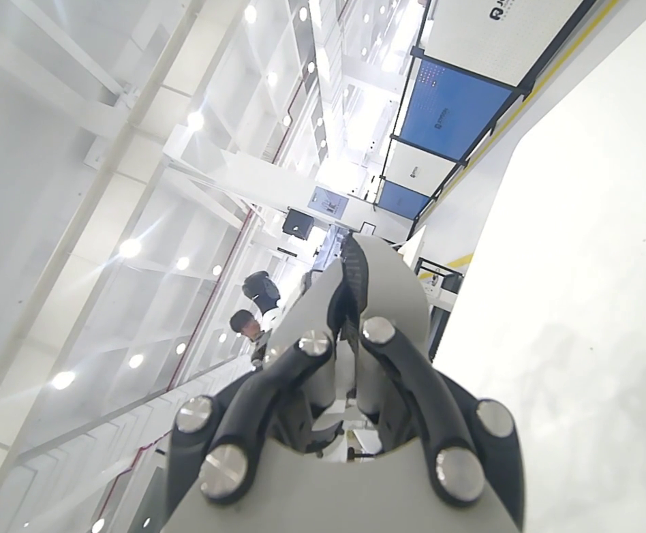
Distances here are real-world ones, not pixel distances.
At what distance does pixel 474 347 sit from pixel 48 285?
4195 mm

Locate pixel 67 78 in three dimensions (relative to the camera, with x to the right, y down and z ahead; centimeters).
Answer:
(-234.5, -176.5, 305.9)

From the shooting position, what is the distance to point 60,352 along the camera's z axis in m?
3.399

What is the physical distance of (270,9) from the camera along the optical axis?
183.44 inches

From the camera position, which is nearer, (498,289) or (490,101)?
(498,289)

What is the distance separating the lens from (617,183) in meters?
0.267

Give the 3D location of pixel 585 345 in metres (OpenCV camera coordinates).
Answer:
(0.223, 0.066, 0.237)

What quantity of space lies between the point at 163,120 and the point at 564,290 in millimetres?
4162

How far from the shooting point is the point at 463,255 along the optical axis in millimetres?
2592

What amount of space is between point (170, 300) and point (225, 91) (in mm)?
3393

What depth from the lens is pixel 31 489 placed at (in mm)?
3843

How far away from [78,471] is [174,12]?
588.4cm

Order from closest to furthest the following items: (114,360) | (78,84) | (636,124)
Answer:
(636,124)
(78,84)
(114,360)

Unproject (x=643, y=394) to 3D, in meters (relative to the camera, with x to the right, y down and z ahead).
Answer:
(0.207, 0.082, 0.177)

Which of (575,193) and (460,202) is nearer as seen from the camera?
(575,193)

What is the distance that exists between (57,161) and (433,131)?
157.52 inches

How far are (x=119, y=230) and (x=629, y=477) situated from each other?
4.039 meters

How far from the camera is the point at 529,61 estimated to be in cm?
228.4

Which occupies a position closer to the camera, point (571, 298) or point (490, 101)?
point (571, 298)

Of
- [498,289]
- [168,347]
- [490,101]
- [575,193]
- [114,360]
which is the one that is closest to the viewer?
[575,193]

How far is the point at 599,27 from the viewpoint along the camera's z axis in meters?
1.650

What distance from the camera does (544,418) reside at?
0.252m

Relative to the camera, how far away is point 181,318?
18.629ft
